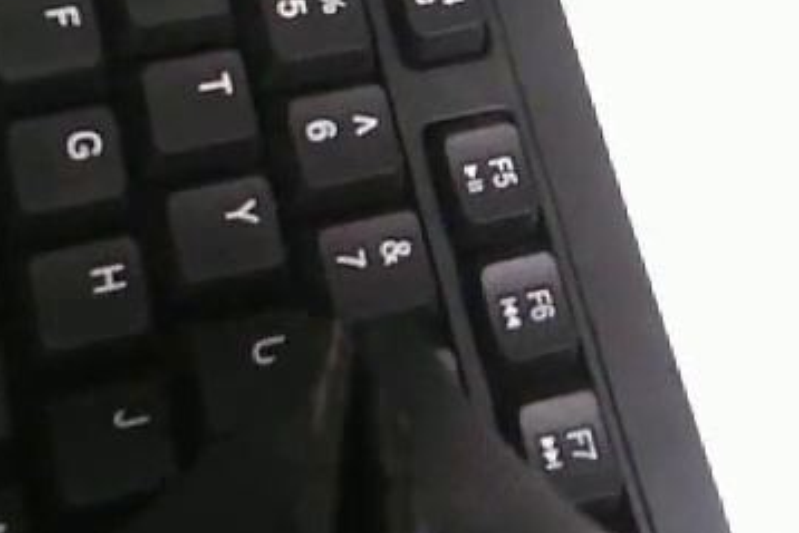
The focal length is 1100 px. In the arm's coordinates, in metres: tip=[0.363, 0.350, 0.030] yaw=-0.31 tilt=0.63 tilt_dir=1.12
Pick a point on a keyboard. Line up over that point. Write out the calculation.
Keyboard: at (103, 30)
Going straight down, the gripper lands at: (332, 454)
Offset right in the picture: about -0.034 m
Offset up in the picture: about 0.057 m
Picture right, in the arm's axes = (cos(yaw), sin(yaw)) = (cos(-0.31), sin(-0.31)) = (0.952, -0.305)
Picture up, in the arm's axes = (-sin(yaw), cos(yaw)) = (0.305, 0.952)
Move = offset right * picture right + offset up * picture up = -0.034 * (0.952, -0.305) + 0.057 * (0.305, 0.952) = (-0.015, 0.065) m
Target = tip + move = (0.363, 0.350) + (-0.015, 0.065) = (0.348, 0.415) m
Length of the move = sqrt((-0.015)^2 + 0.065^2) = 0.067 m
Lined up before moving (within 0.02 m)? 0.067 >= 0.02, so no
